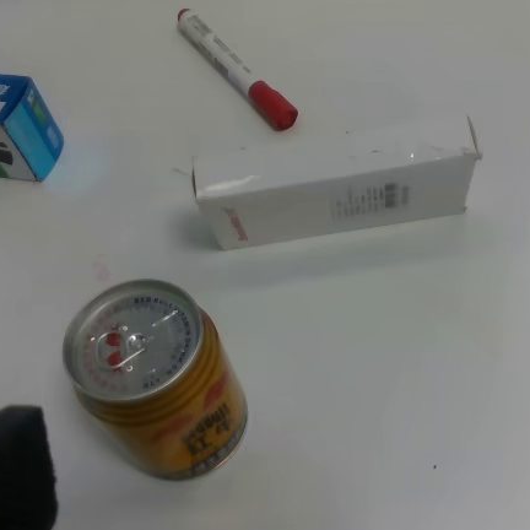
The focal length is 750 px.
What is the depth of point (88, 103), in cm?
54.5
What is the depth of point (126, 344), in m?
0.32
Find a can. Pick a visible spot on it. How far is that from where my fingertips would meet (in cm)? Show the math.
Where the fingertips would meet: pixel (364, 460), depth ≈ 12.0 cm
Can: pixel (147, 366), depth ≈ 31.3 cm
Ahead = object depth - fingertip depth = 31.3 - 12.0 = 19.3 cm
Right of the fingertips ≈ -8.6 cm
Down from the fingertips ≈ 0.8 cm
Straight-line distance = sqrt(ahead^2 + right^2 + down^2) = sqrt(19.3^2 + (-8.6)^2 + 0.8^2) = 21.1 cm
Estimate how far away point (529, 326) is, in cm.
42.3
